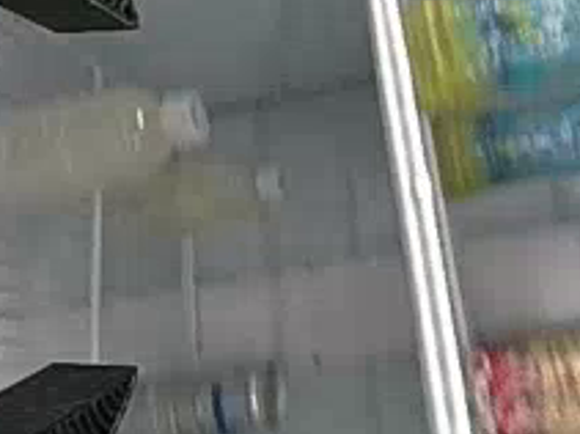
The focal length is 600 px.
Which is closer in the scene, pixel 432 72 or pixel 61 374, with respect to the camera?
pixel 61 374

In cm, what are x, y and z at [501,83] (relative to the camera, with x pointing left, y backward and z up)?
(-10.8, -29.4, 6.9)

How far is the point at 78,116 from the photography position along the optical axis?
373 mm

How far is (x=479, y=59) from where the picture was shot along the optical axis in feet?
0.946

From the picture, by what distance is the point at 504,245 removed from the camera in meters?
0.565

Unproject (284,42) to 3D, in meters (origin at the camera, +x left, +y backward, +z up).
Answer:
(0.004, -0.558, 0.164)

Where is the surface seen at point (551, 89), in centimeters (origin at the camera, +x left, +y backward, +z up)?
(-13.6, -29.6, 6.7)

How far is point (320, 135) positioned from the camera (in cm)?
66.9

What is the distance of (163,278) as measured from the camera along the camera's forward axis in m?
0.664

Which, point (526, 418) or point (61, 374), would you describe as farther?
point (526, 418)

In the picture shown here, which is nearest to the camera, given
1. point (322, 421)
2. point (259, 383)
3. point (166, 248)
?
point (259, 383)

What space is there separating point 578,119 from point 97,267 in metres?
0.394

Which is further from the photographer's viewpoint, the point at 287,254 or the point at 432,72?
the point at 287,254

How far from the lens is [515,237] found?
1.848 feet

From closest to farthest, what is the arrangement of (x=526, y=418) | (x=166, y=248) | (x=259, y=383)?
(x=526, y=418) < (x=259, y=383) < (x=166, y=248)

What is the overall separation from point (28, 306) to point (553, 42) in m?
0.379

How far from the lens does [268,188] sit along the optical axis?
505 millimetres

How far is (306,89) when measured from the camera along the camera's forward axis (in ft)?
2.134

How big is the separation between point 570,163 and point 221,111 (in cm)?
39.5

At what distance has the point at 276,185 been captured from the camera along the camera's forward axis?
0.505m

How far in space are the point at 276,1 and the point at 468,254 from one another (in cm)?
29.6

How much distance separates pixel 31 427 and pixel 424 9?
0.255 metres

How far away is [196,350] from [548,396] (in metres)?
0.454
